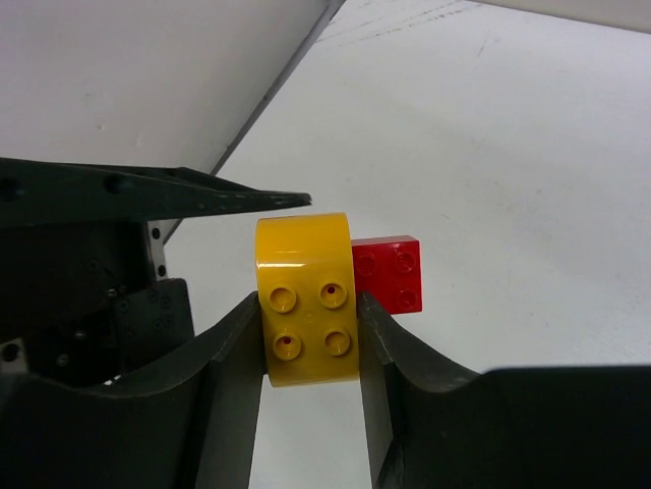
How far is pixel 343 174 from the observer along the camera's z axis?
0.551 m

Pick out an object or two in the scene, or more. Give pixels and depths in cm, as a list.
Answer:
- red lego [392,273]: 15.2 cm
- yellow rounded lego [306,300]: 13.2 cm

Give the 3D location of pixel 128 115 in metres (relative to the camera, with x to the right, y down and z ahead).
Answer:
(-0.318, -0.211, 0.638)

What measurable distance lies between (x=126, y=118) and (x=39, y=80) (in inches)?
4.82

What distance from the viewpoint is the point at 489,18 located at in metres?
0.508

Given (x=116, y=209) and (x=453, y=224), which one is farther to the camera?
(x=453, y=224)

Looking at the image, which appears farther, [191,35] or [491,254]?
[191,35]

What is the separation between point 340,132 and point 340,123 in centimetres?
1.6

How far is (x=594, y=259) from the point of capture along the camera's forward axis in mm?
367

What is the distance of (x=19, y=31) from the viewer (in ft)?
1.646

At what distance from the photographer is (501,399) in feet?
0.109

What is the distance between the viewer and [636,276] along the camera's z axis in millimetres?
347

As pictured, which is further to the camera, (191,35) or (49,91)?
(191,35)

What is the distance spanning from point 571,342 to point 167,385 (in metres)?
0.383

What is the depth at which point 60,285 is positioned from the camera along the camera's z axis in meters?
0.152

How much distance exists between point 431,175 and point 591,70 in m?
0.195

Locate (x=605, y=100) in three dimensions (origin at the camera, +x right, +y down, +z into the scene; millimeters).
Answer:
(283, -150, 405)

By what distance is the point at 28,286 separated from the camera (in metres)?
0.142
